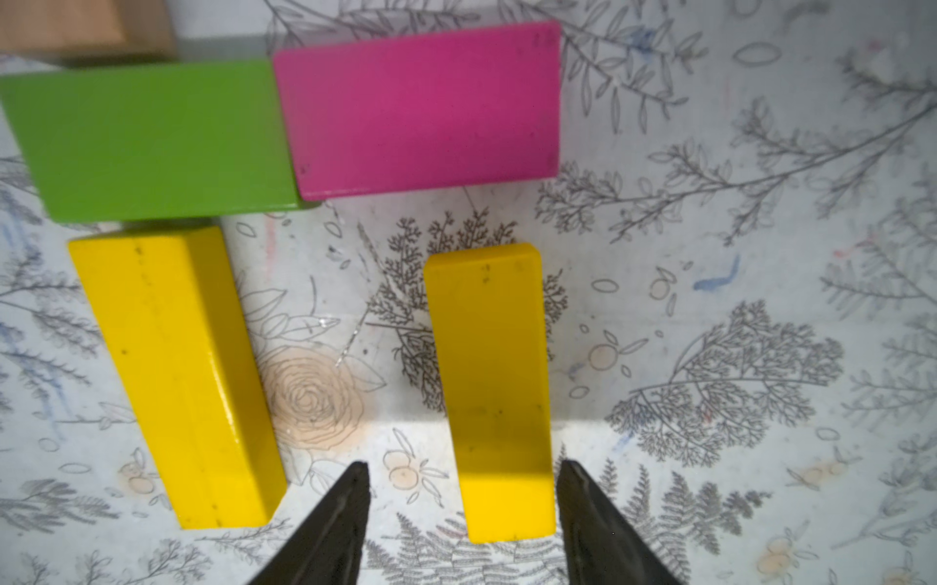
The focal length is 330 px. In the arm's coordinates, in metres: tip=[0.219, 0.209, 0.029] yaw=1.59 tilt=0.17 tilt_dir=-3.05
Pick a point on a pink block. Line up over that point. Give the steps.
Pink block: at (420, 106)
Spot straight below the gripper: (466, 473)
Offset right in the picture ≈ -0.011 m
Offset up in the picture ≈ 0.092 m
Picture right, in the arm's axes = (cos(yaw), sin(yaw)) = (cos(1.59), sin(1.59)) = (-0.019, 1.000)
Picture up, in the arm's axes = (-sin(yaw), cos(yaw)) = (-1.000, -0.019)
Move = offset right × picture right + offset up × picture up = -0.011 × (-0.019, 1.000) + 0.092 × (-1.000, -0.019) = (-0.092, -0.013) m
Goal = tip + move = (0.219, 0.209) + (-0.092, -0.013) = (0.127, 0.196) m
Distance to move = √((-0.092)² + (-0.013)²) = 0.093 m
Lined up to begin with (within 0.02 m)? 0.093 ≥ 0.02, so no
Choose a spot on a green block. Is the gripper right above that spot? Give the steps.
Green block: at (152, 137)
Spot straight below the gripper: (466, 473)
Offset right in the picture ≈ -0.070 m
Offset up in the picture ≈ 0.085 m
Picture right, in the arm's axes = (cos(yaw), sin(yaw)) = (cos(1.59), sin(1.59)) = (-0.019, 1.000)
Picture up, in the arm's axes = (-sin(yaw), cos(yaw)) = (-1.000, -0.019)
Move = offset right × picture right + offset up × picture up = -0.070 × (-0.019, 1.000) + 0.085 × (-1.000, -0.019) = (-0.084, -0.072) m
Goal = tip + move = (0.219, 0.209) + (-0.084, -0.072) = (0.135, 0.137) m
Distance to move = √((-0.084)² + (-0.072)²) = 0.111 m
Lined up (within 0.02 m)? 0.111 ≥ 0.02, so no
